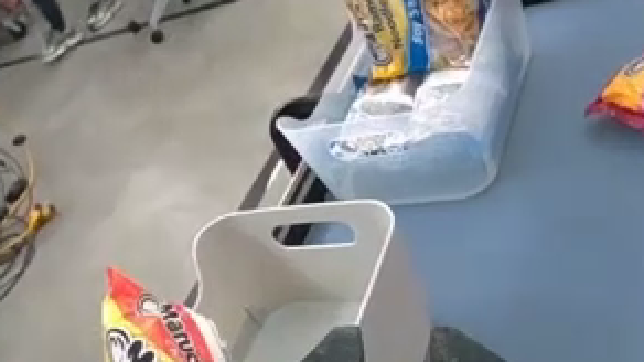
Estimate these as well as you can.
The real-world distance between pixel <349, 263> and pixel <179, 241> is approximately 1.85m.
The Euclidean distance from pixel <215, 133> to pixel <111, 312> measures 2.37m.
Between pixel <208, 25> and pixel <179, 241>, the nearer to the camera turns out to be pixel <179, 241>.
